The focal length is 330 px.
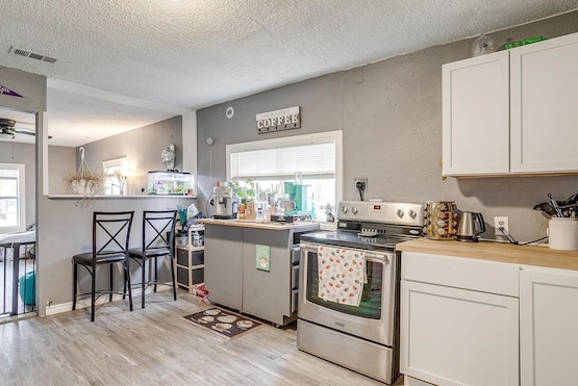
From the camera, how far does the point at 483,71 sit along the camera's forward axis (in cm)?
219

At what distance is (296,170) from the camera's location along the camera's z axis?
3.64 metres

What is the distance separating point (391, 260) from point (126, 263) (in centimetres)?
267

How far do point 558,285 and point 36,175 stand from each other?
4.23 m

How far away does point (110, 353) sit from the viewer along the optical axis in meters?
2.45

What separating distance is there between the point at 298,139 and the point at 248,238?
116 centimetres

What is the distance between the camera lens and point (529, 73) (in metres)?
2.05

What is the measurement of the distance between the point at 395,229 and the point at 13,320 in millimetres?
3604

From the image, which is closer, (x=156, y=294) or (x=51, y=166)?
(x=156, y=294)

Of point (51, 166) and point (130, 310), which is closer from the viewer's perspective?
point (130, 310)

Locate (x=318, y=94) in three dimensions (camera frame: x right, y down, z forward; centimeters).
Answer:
(29, -99, 339)

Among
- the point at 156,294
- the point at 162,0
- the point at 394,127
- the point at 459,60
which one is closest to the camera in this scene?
the point at 162,0

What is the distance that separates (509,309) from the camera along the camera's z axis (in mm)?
1757

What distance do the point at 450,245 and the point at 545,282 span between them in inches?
20.0

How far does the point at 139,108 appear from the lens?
4.56 m

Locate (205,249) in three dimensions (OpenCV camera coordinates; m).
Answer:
(-0.93, 0.63, 3.65)

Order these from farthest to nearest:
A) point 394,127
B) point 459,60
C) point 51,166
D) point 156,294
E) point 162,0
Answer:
point 51,166, point 156,294, point 394,127, point 459,60, point 162,0

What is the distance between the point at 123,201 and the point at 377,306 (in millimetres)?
3149

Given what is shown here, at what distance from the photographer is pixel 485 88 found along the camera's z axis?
219 centimetres

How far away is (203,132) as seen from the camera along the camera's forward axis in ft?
15.2

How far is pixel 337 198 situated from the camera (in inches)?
128

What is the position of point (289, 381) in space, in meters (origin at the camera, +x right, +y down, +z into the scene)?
(0.00, 1.23, 2.15)
